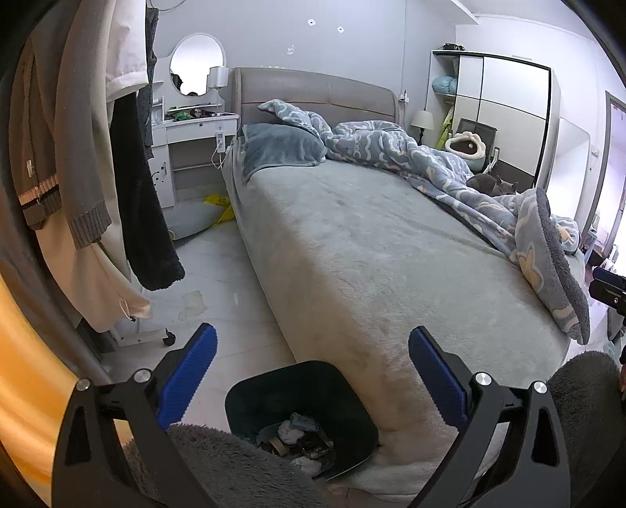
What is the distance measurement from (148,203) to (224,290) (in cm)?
58.2

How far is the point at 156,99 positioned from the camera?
3.880ft

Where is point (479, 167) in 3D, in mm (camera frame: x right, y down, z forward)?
(1510, -820, 1666)

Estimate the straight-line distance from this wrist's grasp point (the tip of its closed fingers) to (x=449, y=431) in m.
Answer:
0.240

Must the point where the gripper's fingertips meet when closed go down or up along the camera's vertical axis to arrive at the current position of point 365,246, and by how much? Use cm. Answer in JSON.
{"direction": "up", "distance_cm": 6.0}

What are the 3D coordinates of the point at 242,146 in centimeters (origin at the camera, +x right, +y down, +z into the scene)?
(-35.6, -58.4, 112.2)

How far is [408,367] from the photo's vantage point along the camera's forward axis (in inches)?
10.68

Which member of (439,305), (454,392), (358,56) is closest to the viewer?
(454,392)

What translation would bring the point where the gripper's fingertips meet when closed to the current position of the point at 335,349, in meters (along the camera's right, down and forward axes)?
(0.043, 0.124, 0.270)

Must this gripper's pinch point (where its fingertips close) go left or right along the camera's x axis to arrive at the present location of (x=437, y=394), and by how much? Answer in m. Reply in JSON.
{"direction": "right", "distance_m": 0.051}

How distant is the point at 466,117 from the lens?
1812 millimetres

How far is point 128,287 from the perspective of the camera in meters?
0.407

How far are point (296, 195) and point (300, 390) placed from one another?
0.535 metres

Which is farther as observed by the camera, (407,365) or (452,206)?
(452,206)

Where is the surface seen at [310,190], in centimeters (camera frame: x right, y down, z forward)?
(-0.4, -21.5, 74.1)

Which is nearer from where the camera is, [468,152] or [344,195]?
[344,195]

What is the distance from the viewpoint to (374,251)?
46.7 centimetres

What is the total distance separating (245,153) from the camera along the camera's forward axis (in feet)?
3.463

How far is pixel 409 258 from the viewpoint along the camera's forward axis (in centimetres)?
45.0

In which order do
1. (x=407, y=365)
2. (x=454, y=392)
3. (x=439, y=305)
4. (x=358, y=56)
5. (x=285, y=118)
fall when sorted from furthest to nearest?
(x=358, y=56), (x=285, y=118), (x=439, y=305), (x=407, y=365), (x=454, y=392)

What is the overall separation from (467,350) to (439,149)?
287.3 centimetres

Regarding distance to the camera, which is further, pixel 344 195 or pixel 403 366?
pixel 344 195

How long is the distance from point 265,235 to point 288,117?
91.1 cm

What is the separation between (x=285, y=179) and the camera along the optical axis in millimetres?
839

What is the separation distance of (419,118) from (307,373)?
8.772 feet

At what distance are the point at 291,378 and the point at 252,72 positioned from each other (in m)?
1.906

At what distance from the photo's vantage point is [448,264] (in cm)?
43.9
